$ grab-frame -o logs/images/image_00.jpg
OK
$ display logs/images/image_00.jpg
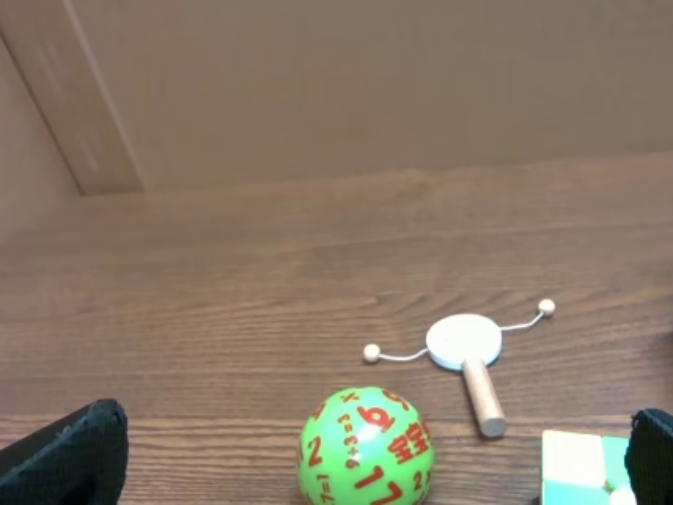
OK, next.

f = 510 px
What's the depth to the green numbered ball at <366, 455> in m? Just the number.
0.217
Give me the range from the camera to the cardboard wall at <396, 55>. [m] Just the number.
0.538
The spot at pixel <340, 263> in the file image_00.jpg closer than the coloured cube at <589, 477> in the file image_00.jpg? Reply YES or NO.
NO
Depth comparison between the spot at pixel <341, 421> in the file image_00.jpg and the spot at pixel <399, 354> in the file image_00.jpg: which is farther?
spot at pixel <399, 354> in the file image_00.jpg
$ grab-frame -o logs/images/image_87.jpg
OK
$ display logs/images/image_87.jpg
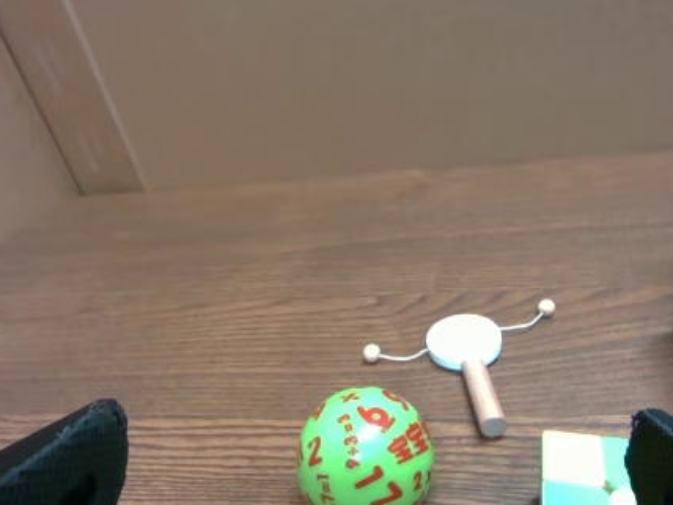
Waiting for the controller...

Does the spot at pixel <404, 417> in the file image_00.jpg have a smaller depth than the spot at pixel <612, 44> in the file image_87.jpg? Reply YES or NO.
YES
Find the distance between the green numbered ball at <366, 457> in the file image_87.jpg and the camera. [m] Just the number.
0.217
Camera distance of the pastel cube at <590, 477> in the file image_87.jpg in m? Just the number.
0.198
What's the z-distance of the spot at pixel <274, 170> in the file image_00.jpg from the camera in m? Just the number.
0.642
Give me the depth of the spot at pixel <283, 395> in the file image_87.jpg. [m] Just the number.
0.339
